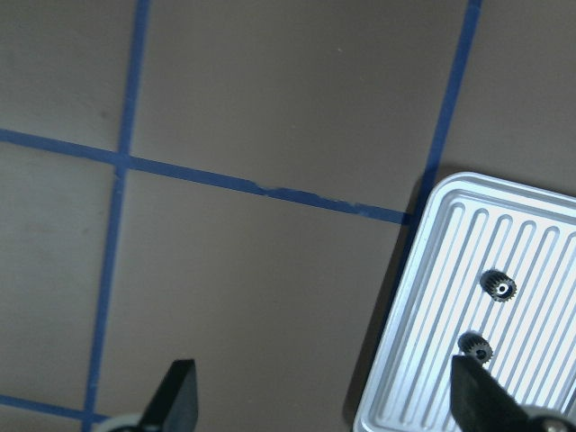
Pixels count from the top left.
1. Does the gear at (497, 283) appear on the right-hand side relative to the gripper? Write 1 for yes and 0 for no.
1
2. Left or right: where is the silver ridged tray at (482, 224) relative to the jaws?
right
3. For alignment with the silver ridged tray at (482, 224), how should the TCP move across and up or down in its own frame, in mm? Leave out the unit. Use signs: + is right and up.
[141, 31]
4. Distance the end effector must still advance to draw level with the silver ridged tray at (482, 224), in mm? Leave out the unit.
179
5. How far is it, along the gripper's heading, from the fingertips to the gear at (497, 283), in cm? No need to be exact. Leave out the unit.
17
